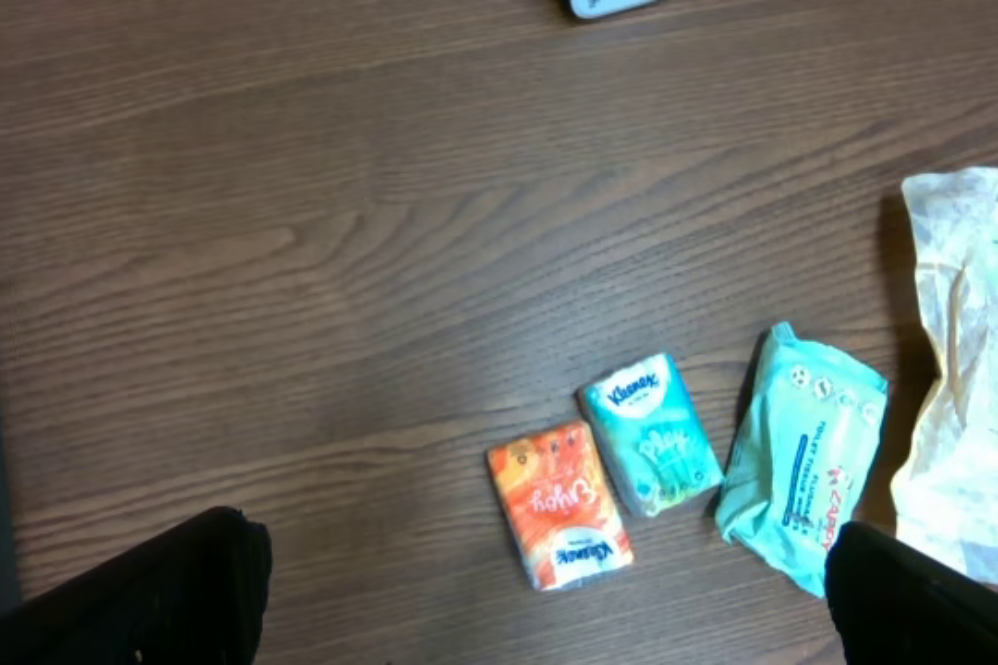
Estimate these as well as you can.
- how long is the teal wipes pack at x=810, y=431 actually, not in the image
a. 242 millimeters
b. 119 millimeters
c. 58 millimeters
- b.
